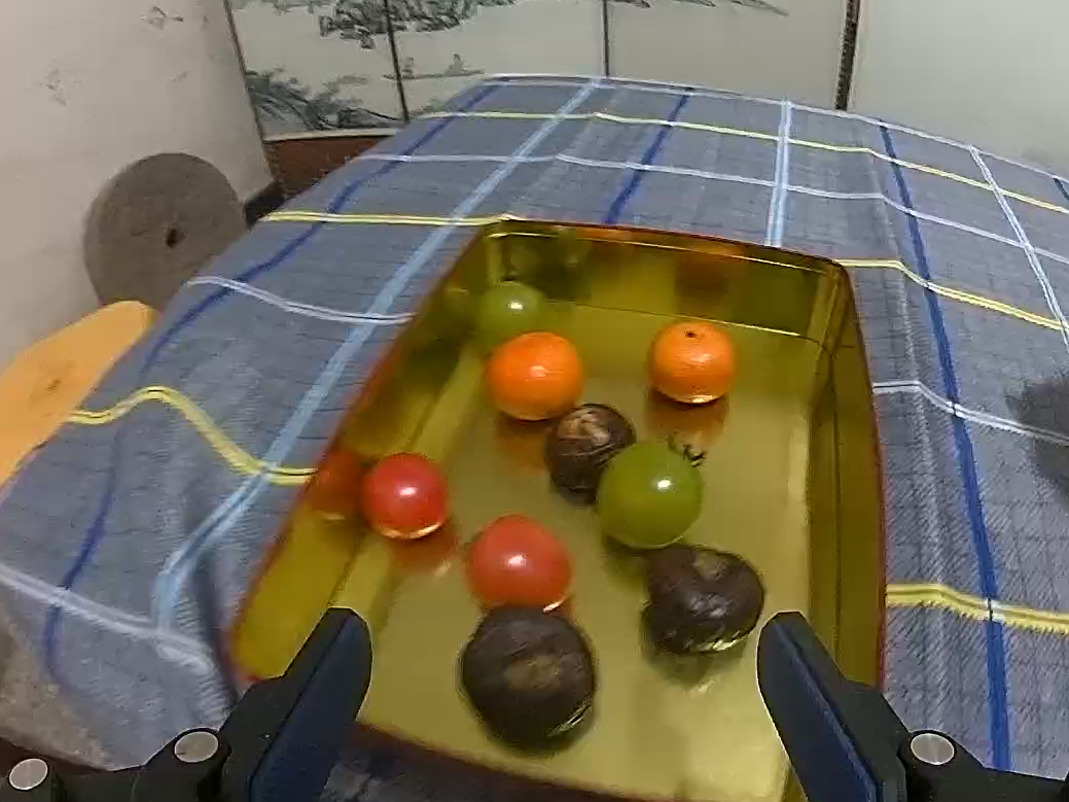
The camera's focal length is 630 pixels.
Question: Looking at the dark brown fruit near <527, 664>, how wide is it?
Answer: I'd say 0.039 metres.

